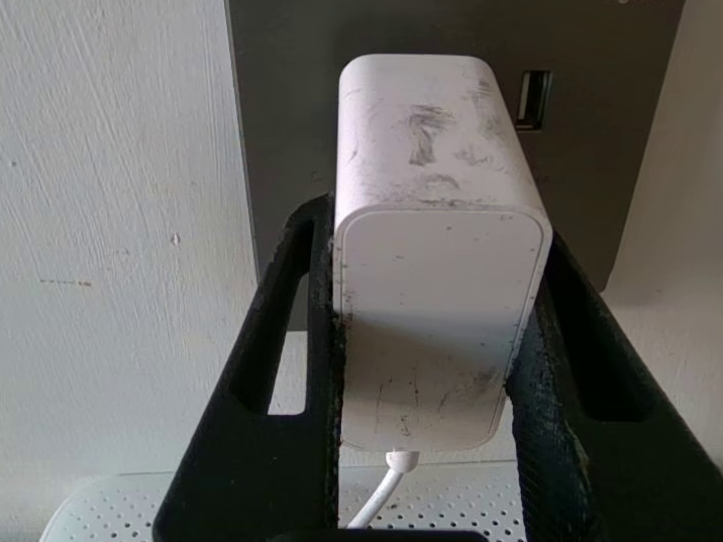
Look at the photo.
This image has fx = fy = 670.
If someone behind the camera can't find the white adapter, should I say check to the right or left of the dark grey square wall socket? left
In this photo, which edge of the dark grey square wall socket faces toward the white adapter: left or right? left
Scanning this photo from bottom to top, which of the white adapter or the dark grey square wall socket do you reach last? the dark grey square wall socket
